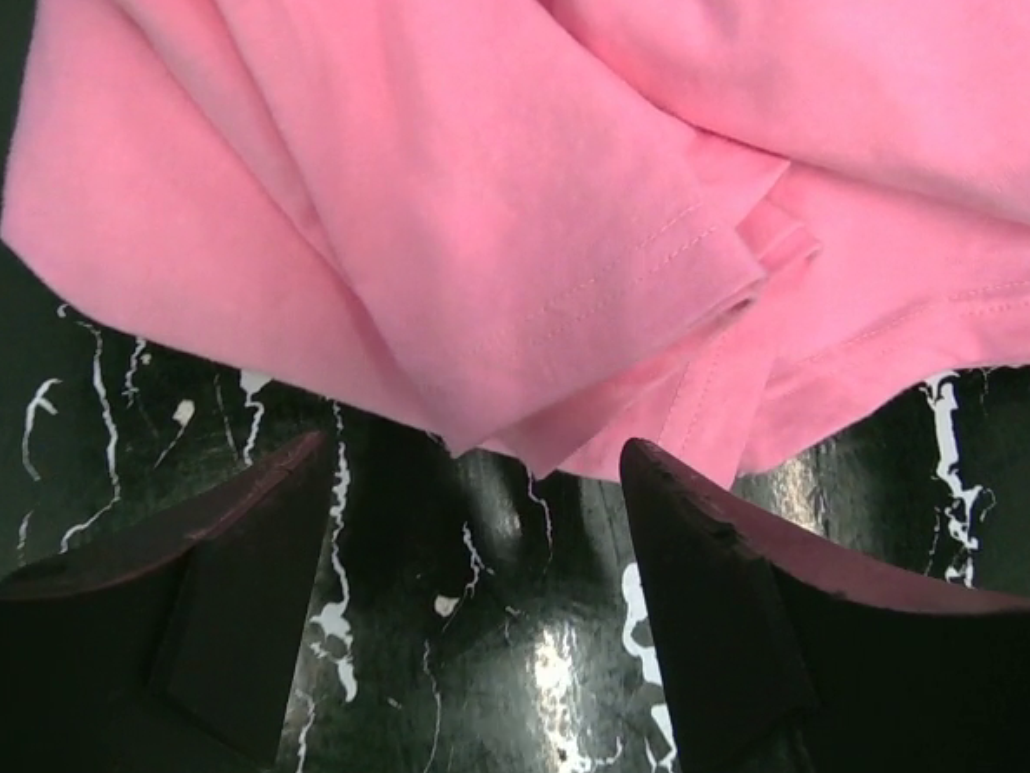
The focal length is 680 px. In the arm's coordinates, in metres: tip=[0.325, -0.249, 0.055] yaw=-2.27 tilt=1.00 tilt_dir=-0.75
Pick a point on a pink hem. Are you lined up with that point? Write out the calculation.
Pink hem: at (581, 317)
Going straight down, the gripper lands at: (463, 462)
Error right in the image ≈ 0.024 m
Error up in the image ≈ 0.034 m
Image right, in the arm's axes = (cos(yaw), sin(yaw)) = (cos(-2.27), sin(-2.27)) = (-0.644, -0.765)
Image up, in the arm's axes = (-sin(yaw), cos(yaw)) = (0.765, -0.644)
Move = error right × image right + error up × image up = 0.024 × (-0.644, -0.765) + 0.034 × (0.765, -0.644) = (0.011, -0.040) m
Goal = tip + move = (0.325, -0.249) + (0.011, -0.040) = (0.336, -0.289) m
Distance to move = √(0.011² + (-0.040)²) = 0.041 m
Lined up (within 0.02 m)? 0.041 ≥ 0.02, so no
